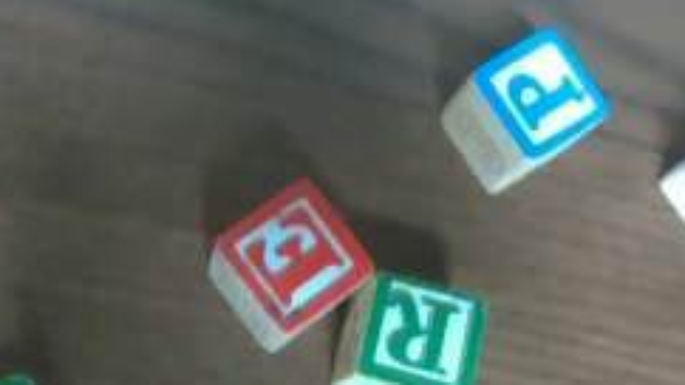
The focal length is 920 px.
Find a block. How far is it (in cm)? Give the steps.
Position in the image: (527, 106)
Endpoints: (460, 152), (585, 65)
Size in pixels = √((585 − 460)² + (152 − 65)²) = 152 px
Physical size ≈ 4.1 cm
Distance = focal length × physical size / size in pixels = 920 × 4.1 / 152 = 24.8 cm
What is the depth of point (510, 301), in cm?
27.0
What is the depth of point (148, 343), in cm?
25.0
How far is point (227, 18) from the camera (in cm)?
27.1
